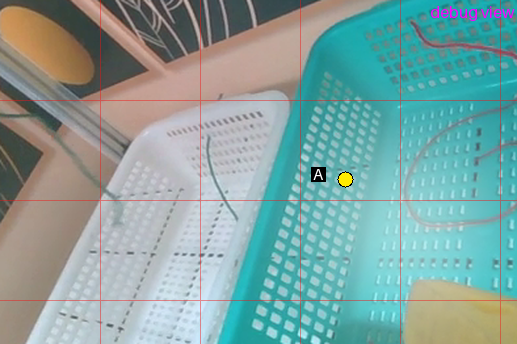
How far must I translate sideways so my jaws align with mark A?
right by 0.140 m
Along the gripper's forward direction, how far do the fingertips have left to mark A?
0.328 m
